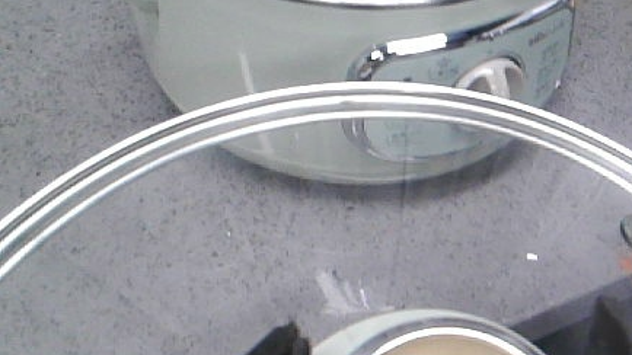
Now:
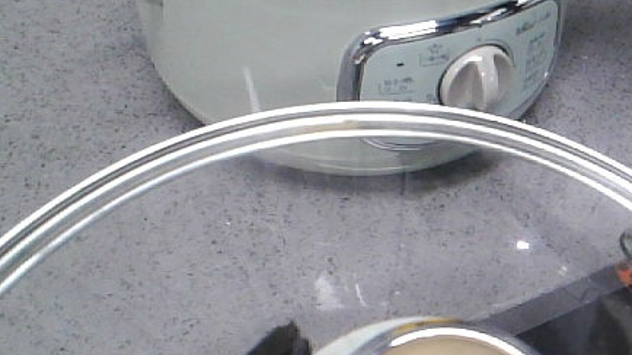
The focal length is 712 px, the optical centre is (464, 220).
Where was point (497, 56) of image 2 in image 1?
[509, 68]
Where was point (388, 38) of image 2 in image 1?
[395, 54]
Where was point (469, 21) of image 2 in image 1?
[480, 33]
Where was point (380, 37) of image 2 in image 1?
[387, 52]
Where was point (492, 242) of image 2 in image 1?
[501, 253]
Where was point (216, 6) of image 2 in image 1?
[214, 18]
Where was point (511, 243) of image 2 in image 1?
[520, 255]
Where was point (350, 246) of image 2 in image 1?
[355, 260]
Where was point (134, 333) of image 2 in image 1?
[134, 353]
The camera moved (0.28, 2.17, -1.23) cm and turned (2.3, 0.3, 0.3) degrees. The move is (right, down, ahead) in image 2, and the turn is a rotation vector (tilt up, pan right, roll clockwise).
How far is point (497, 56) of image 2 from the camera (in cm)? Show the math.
In image 1: (509, 68)
Lens distortion: small
Corrected for the turn = (509, 68) rotated by (-2.3, -0.3, -0.3) degrees = (504, 97)
Parallax in y = 97 − 56 = 41 px
Pixels from centre = 97 − 220 = -123 px
Depth = (focal length × move down − pixels from centre × move ahead) ÷ parallax = (712 × 2.17 − (-123) × (-1.23)) ÷ 41 = (1545.04 − 151.29) ÷ 41 = 1393.75 ÷ 41 = 34.0 cm
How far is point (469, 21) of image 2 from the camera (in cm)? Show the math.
In image 1: (480, 33)
Lens distortion: small
Corrected for the turn = (480, 33) rotated by (-2.3, -0.3, -0.3) degrees = (475, 63)
Parallax in y = 63 − 21 = 42 px
Pixels from centre = 63 − 220 = -157 px
Depth = (focal length × move down − pixels from centre × move ahead) ÷ parallax = (712 × 2.17 − (-157) × (-1.23)) ÷ 42 = (1545.04 − 193.11) ÷ 42 = 1351.93 ÷ 42 = 32.2 cm
